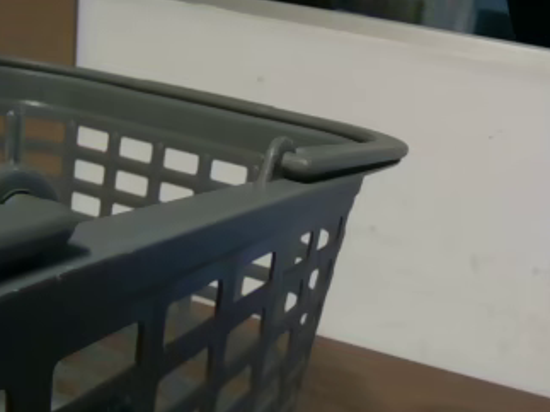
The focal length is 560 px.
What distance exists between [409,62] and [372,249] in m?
0.213

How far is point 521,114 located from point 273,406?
16.84 inches

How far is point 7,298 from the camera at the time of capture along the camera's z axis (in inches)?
3.17

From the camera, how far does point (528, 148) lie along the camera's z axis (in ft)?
1.788

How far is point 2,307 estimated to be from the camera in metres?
0.080

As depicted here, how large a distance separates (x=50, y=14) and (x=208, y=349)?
607mm

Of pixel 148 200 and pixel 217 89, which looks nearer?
pixel 148 200

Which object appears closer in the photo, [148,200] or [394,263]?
[148,200]

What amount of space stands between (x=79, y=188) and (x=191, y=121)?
98mm

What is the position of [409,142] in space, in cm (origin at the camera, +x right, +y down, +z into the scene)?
(14.7, -7.0, 59.5)

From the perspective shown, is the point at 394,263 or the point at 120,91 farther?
the point at 394,263

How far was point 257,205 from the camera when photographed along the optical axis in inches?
5.70

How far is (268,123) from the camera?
34.2cm

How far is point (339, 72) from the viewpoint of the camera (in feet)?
2.010

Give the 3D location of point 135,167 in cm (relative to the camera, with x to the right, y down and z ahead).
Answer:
(-8.7, -2.4, 38.2)

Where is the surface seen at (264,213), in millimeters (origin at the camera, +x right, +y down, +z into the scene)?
(-2, 2, 149)

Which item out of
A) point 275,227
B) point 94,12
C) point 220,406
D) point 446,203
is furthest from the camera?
point 94,12

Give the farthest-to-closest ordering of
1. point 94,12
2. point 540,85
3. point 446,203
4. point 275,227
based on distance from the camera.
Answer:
point 94,12 > point 446,203 > point 540,85 > point 275,227

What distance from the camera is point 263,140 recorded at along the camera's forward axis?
0.345 m

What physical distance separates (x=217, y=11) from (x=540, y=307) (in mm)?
493

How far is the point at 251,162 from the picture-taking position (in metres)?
0.350

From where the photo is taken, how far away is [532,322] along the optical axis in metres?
0.574

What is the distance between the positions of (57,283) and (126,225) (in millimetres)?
26
